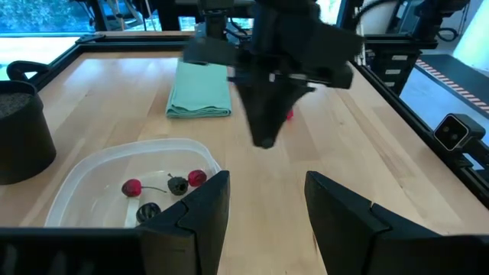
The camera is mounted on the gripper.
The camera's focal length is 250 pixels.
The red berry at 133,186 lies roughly 9.7 inches from the fingertips.
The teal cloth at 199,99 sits 17.9 inches from the camera.
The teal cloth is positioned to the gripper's left.
